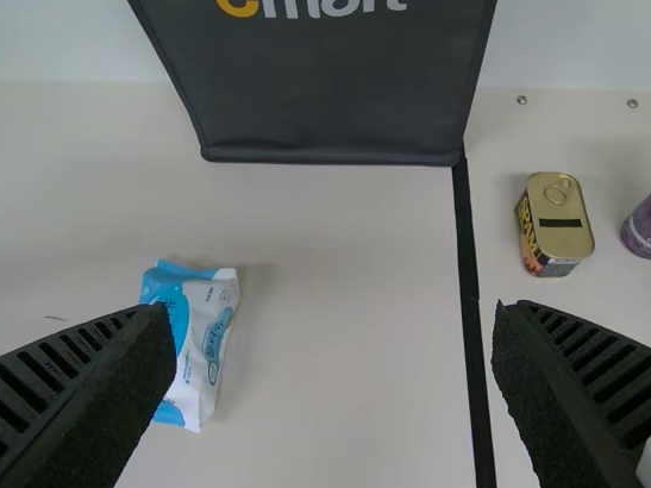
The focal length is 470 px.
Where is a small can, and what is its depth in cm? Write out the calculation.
Location: (550, 211)
Endpoints: (542, 173), (563, 275)
Apparent size = √((563 - 542)² + (275 - 173)²) = 104 px
Physical size ≈ 10.9 cm
Depth = focal length × physical size / apparent size = 470 × 10.9 / 104 = 49.3 cm
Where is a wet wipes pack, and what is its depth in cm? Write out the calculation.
Location: (201, 298)
Endpoints: (168, 423), (194, 271)
Apparent size = √((194 - 168)² + (423 - 271)²) = 154 px
Physical size ≈ 13.8 cm
Depth = focal length × physical size / apparent size = 470 × 13.8 / 154 = 42.1 cm
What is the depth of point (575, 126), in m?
0.57
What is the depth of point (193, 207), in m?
0.51
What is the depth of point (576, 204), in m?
0.47
